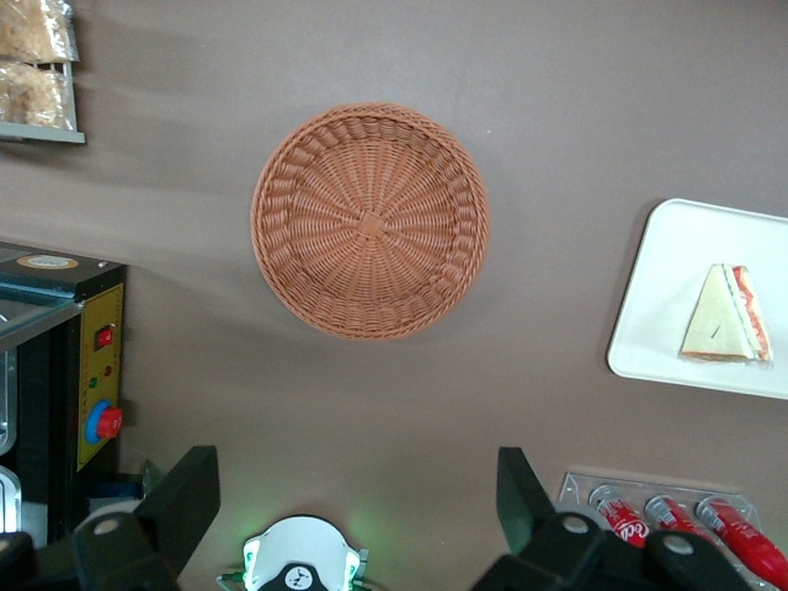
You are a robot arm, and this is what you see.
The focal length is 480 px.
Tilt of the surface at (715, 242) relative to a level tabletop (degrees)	1 degree
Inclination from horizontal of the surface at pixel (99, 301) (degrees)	89 degrees
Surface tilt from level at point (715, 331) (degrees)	84 degrees
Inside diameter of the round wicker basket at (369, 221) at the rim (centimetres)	27.6 cm
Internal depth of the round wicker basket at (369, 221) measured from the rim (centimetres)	4.4 cm
